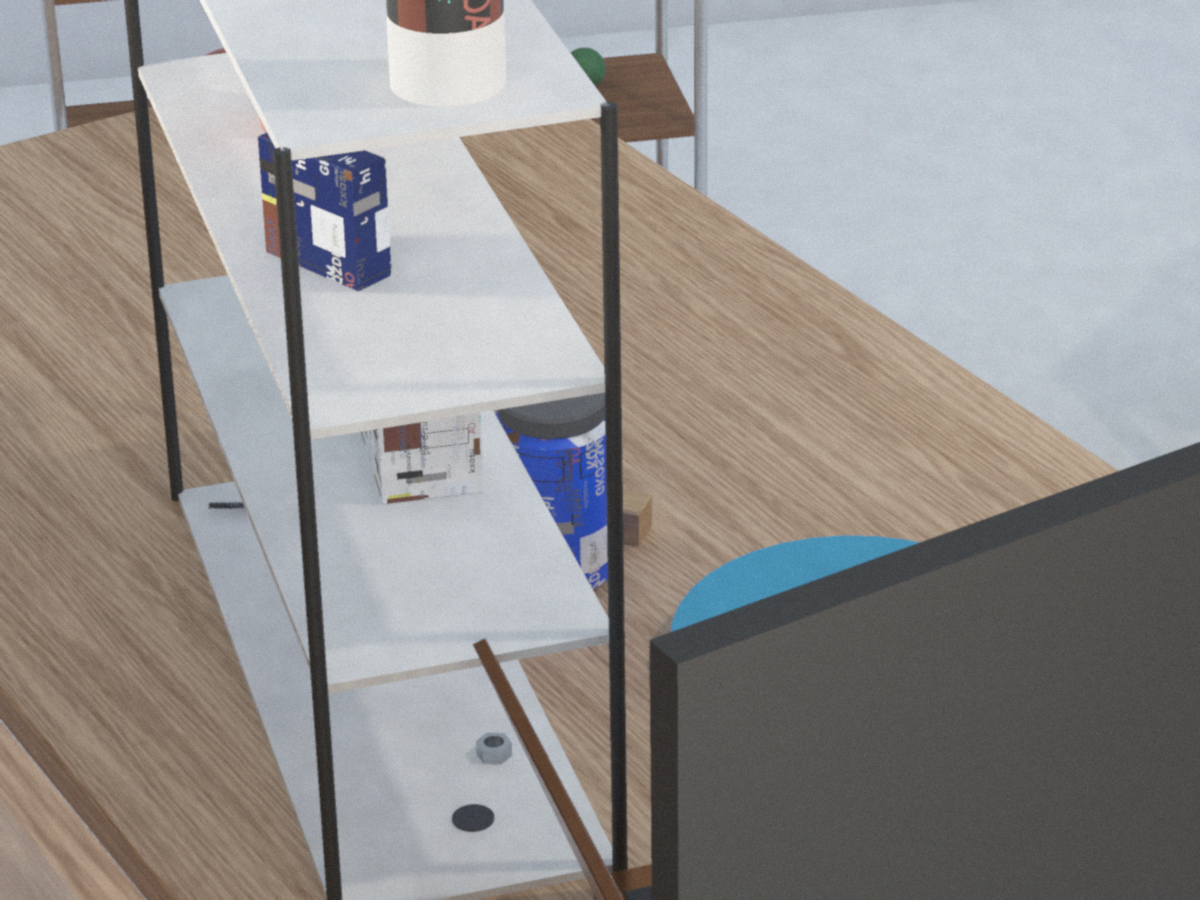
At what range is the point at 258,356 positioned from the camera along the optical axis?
212.0cm

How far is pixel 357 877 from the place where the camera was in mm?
1910

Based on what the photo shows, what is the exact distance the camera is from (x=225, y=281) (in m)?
2.212

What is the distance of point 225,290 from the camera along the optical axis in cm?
220.0

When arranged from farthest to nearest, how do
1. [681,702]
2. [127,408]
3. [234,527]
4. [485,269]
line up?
[127,408]
[234,527]
[485,269]
[681,702]

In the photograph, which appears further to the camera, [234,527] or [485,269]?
[234,527]

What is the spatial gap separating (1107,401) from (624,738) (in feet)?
6.186

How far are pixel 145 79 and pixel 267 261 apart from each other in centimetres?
27.8

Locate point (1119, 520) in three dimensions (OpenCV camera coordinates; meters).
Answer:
(0.213, 0.029, 1.346)

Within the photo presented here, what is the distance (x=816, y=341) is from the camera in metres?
2.476

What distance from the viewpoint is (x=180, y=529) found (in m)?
2.256

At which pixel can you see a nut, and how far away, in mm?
(494,748), 2001 mm

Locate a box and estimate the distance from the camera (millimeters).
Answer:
(334, 214), 1834 millimeters

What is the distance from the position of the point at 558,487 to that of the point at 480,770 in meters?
0.216

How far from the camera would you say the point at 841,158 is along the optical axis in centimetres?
421.2

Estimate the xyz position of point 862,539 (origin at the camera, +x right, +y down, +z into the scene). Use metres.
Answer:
(0.175, 0.060, 2.188)

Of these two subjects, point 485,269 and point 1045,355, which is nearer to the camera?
point 485,269

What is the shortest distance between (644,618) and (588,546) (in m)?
0.060

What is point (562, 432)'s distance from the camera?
6.912 ft
